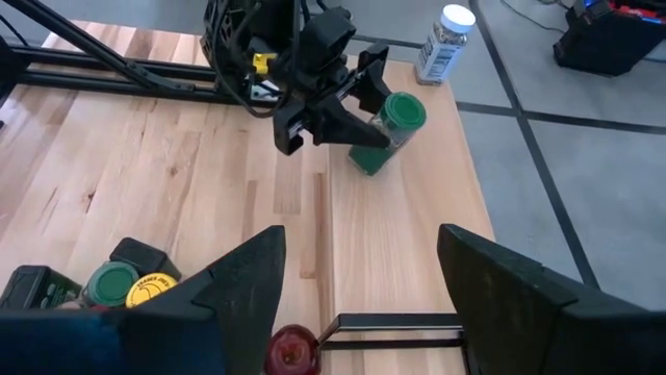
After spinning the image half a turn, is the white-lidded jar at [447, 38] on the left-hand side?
yes
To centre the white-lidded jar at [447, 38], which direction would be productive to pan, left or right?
right
